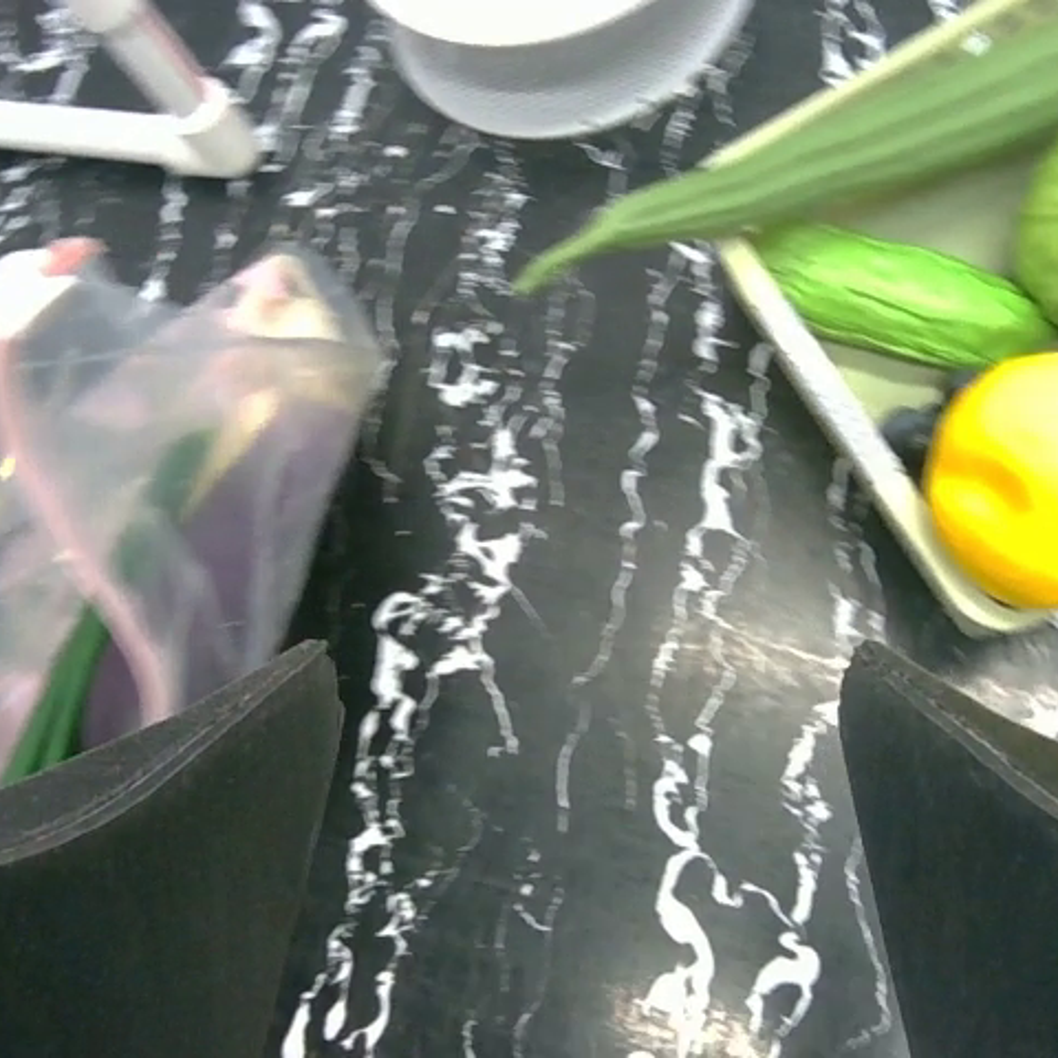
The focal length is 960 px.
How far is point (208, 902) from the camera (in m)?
0.10
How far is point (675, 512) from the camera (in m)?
0.42
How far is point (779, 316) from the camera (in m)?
0.35
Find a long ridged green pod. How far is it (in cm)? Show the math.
Location: (937, 115)
Endpoints: (879, 78), (915, 184)
Span in pixels = sqrt((915 - 879)^2 + (184 - 78)^2) = 112 px
Real span: about 4.4 cm
Depth = focal length * real span / span in pixels = 960 * 4.4 / 112 = 37.7 cm
